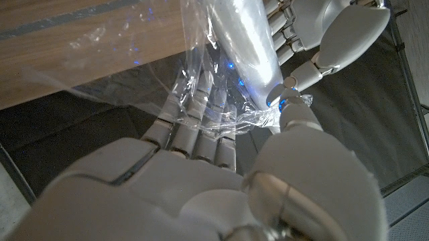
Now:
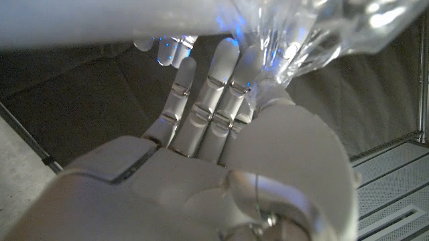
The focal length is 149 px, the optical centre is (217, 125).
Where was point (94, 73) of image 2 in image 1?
[106, 121]
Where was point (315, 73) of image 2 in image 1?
[314, 112]
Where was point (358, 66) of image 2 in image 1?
[354, 104]
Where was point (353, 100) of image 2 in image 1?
[356, 136]
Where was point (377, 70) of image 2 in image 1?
[372, 107]
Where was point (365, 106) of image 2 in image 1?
[369, 141]
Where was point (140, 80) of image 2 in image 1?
[149, 126]
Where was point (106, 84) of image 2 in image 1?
[116, 130]
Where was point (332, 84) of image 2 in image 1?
[332, 121]
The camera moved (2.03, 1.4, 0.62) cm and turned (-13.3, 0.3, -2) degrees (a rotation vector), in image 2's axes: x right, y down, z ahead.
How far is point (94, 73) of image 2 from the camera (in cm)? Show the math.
In image 1: (106, 121)
Lens distortion: small
With the camera's turn undone = (106, 121) rotated by (13.3, -0.3, 2) degrees = (101, 81)
Shift in y = 81 - 73 = 8 px, too small to triangulate
Estimated depth ≈ 49.0 cm
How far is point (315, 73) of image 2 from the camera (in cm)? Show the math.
In image 1: (314, 112)
Lens distortion: small
With the camera's turn undone = (314, 112) rotated by (13.3, -0.3, 2) degrees = (318, 80)
Shift in y = 80 - 73 = 7 px, too small to triangulate
Estimated depth ≈ 60.6 cm
